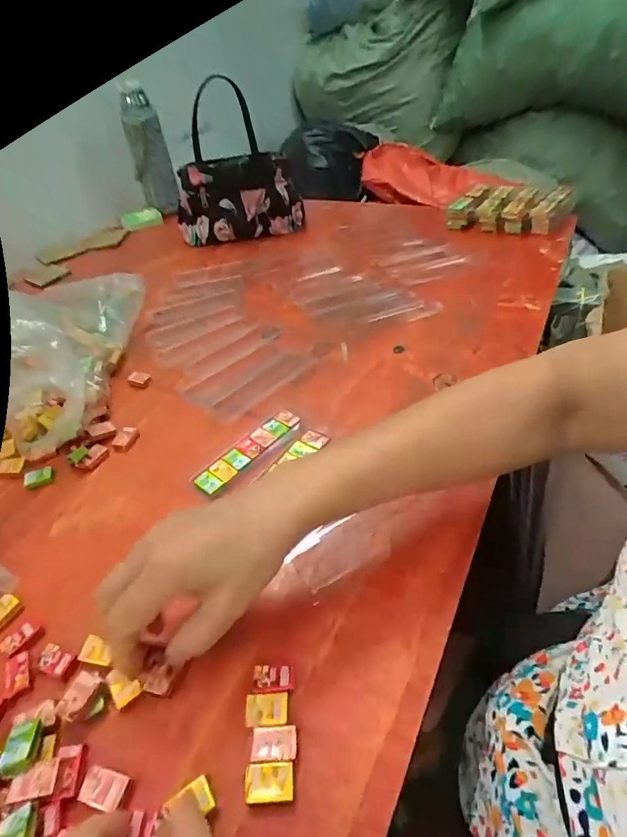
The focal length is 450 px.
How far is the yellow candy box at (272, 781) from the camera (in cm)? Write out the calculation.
Endpoints: (244, 784), (294, 784)
Actual size ≈ 2.7 cm
Size in pixels = 294 - 244 = 50 px
Distance from the camera = focal length * actual size / size in pixels = 450 * 2.7 / 50 = 24.3 cm
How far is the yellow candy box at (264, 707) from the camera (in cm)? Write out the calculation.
Endpoints: (245, 709), (288, 709)
Actual size ≈ 2.6 cm
Size in pixels = 288 - 245 = 43 px
Distance from the camera = focal length * actual size / size in pixels = 450 * 2.6 / 43 = 27.2 cm
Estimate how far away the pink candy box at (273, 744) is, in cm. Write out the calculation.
Endpoints: (251, 744), (297, 744)
Actual size ≈ 2.6 cm
Size in pixels = 297 - 251 = 46 px
Distance from the camera = focal length * actual size / size in pixels = 450 * 2.6 / 46 = 25.4 cm
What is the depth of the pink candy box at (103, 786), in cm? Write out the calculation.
Endpoints: (82, 781), (125, 798)
Actual size ≈ 2.5 cm
Size in pixels = sqrt((125 - 82)^2 + (798 - 781)^2) = 46 px
Distance from the camera = focal length * actual size / size in pixels = 450 * 2.5 / 46 = 24.5 cm
